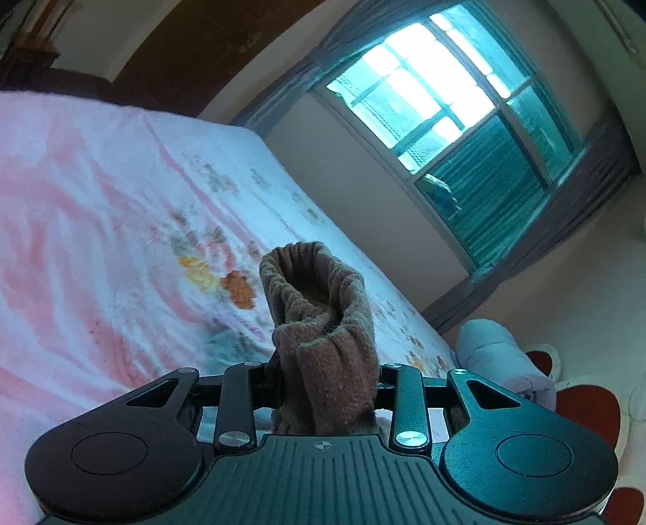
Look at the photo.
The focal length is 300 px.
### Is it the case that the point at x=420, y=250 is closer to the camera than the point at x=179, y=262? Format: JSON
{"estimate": false}

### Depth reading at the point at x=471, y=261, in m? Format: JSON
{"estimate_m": 1.83}

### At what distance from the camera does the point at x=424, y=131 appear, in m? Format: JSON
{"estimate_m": 1.64}

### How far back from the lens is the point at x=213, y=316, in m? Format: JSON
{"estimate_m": 0.30}

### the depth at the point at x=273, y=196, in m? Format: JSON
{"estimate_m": 0.81}

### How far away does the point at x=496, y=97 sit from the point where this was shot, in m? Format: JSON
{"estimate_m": 1.44}

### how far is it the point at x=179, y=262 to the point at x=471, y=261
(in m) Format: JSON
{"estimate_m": 1.90}

